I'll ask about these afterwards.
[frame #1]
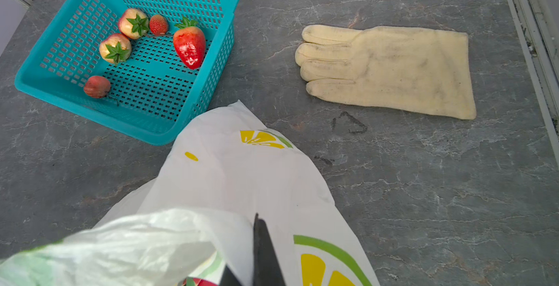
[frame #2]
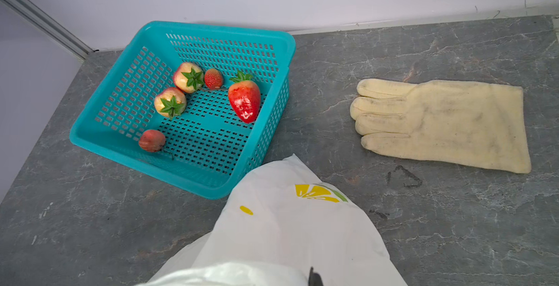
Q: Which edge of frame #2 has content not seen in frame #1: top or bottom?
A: Top.
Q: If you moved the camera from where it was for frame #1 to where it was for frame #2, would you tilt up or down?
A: Up.
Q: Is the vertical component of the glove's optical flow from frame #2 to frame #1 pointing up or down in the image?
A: Up.
